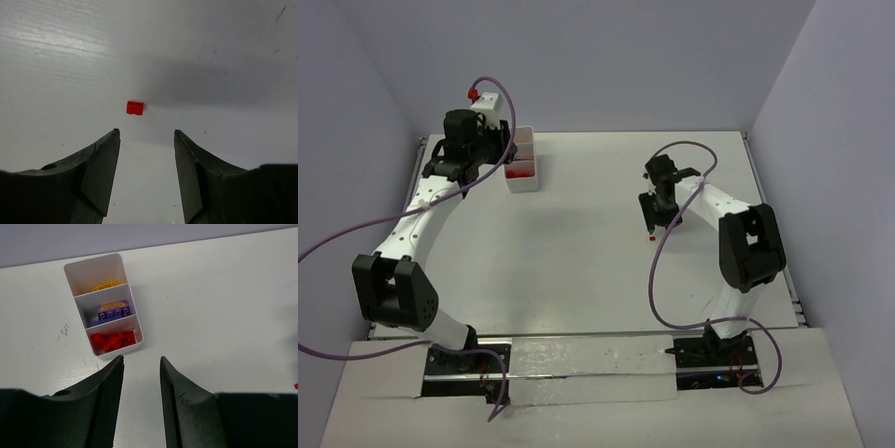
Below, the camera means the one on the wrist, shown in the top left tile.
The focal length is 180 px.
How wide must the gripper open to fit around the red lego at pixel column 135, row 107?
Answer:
17 mm
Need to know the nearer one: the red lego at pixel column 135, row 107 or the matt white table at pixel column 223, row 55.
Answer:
The matt white table
